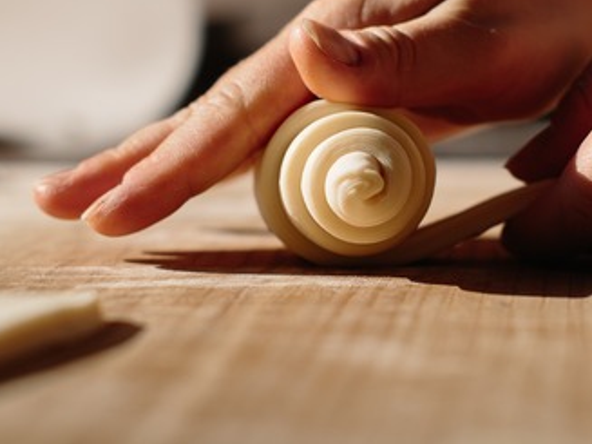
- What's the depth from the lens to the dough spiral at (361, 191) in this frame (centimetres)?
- 53.5 cm
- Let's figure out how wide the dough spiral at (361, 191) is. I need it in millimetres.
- 41 mm
